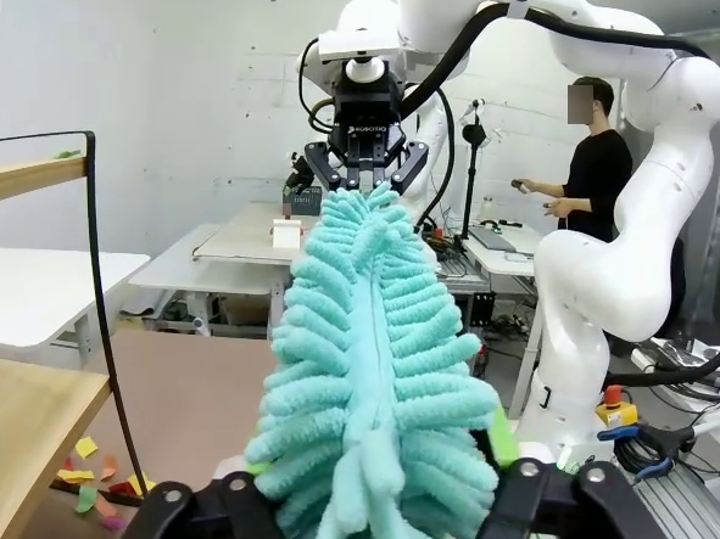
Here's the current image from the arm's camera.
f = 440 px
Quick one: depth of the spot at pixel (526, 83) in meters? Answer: 3.02
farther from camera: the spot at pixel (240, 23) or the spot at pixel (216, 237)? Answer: spot at pixel (240, 23)
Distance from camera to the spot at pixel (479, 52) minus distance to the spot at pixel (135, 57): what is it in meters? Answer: 0.58
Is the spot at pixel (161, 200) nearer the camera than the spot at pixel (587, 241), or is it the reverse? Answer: spot at pixel (587, 241)
